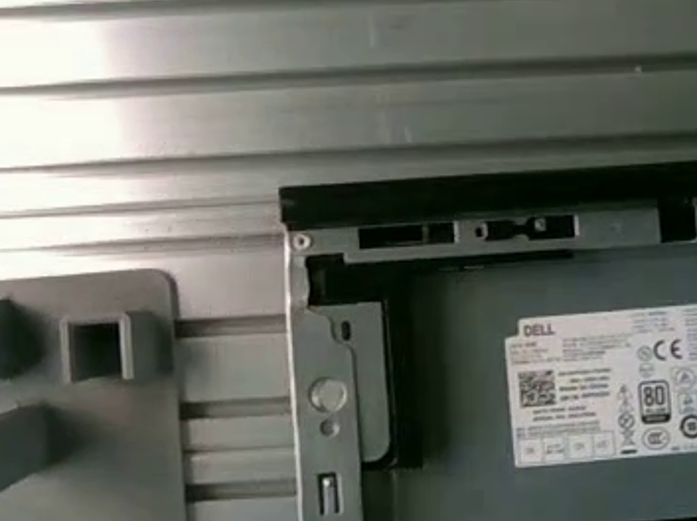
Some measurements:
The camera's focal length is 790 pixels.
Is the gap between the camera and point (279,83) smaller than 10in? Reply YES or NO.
NO
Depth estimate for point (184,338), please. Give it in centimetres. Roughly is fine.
38cm, roughly.
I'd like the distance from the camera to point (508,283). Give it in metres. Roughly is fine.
The depth is 0.22m.
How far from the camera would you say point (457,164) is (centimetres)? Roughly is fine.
Estimated at 39cm.
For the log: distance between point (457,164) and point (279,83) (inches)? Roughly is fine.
Around 4in, point to point.
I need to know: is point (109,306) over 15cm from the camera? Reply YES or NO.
YES
